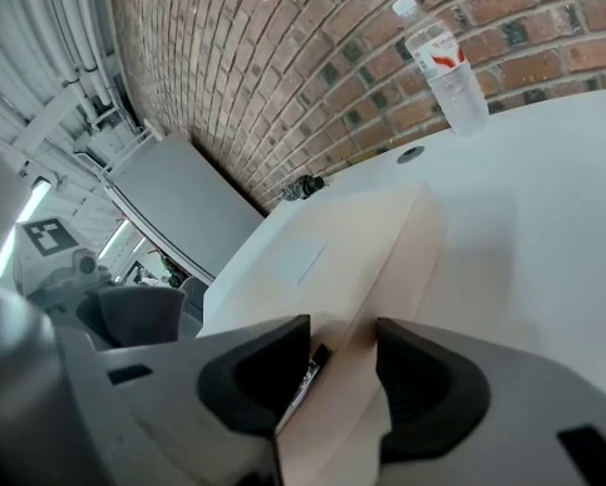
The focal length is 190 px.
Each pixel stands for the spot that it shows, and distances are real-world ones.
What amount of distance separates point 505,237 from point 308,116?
0.548 meters

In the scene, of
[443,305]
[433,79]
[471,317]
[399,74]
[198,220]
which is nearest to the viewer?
[471,317]

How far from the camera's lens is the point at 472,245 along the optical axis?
0.396 feet

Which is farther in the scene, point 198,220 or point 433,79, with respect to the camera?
point 198,220

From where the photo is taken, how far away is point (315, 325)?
0.374ft

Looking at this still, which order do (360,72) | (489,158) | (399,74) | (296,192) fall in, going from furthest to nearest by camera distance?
(296,192), (360,72), (399,74), (489,158)

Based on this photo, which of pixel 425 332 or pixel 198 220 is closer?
pixel 425 332

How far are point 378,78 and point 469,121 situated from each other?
212 millimetres

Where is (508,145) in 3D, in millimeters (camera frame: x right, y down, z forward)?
(247, -118, 128)

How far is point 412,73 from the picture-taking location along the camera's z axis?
232 millimetres

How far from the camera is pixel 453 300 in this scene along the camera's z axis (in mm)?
111

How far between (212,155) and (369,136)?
1.118 meters

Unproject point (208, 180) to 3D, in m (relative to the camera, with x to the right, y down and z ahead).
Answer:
(-0.595, -0.374, 1.117)

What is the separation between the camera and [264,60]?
15.56 inches

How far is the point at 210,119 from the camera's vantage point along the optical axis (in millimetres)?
821

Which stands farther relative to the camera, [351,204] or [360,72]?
[360,72]

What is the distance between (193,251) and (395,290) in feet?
3.953

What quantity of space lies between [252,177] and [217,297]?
69.6 centimetres

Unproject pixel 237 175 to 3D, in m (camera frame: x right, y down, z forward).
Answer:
(-0.427, -0.422, 1.166)

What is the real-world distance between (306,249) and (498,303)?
0.149 meters

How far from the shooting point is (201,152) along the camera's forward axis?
49.64 inches

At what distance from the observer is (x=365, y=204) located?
140 mm

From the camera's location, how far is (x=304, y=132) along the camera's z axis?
0.542 meters
